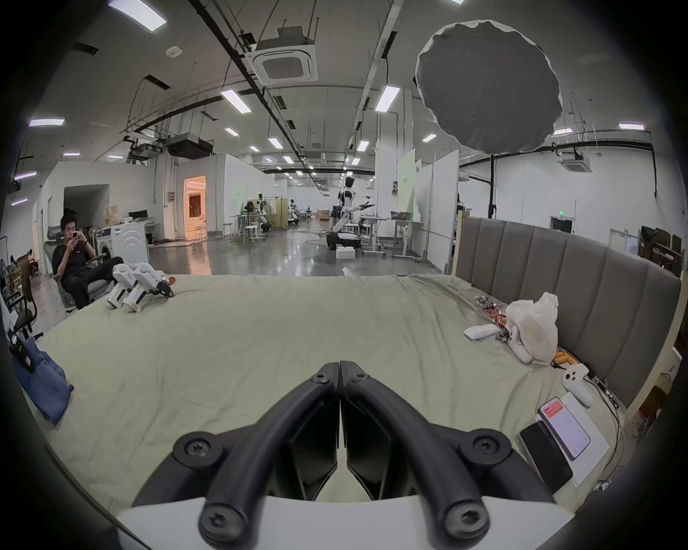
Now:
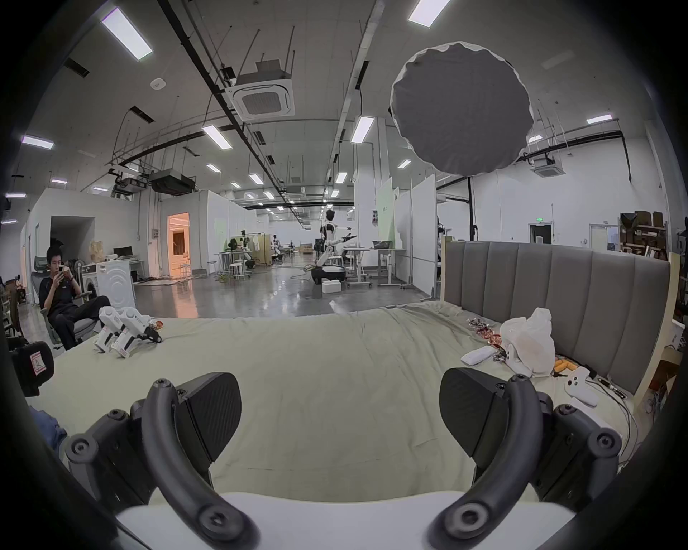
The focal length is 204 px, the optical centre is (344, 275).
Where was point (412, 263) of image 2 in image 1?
[428, 237]
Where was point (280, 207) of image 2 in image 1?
[298, 172]
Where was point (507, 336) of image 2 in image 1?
[512, 317]
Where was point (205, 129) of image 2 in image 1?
[224, 93]
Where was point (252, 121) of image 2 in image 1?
[273, 86]
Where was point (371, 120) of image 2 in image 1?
[397, 90]
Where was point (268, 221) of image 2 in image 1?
[287, 186]
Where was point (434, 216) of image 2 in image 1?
[454, 192]
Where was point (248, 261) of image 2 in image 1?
[264, 224]
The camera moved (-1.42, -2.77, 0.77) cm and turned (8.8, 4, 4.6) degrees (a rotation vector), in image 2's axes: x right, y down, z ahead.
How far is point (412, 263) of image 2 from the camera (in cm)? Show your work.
Match in image 1: (428, 237)
Lens distortion: small
With the camera's turn undone = (428, 237) rotated by (-8.8, -4, -4.6) degrees = (408, 264)
Parallax in x = 408 - 412 = -4 px, too small to triangulate
Estimated depth ≈ 344.9 cm
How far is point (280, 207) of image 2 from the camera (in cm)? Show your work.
Match in image 1: (298, 172)
Lens distortion: too large to triangulate
Estimated depth ≈ 688.3 cm
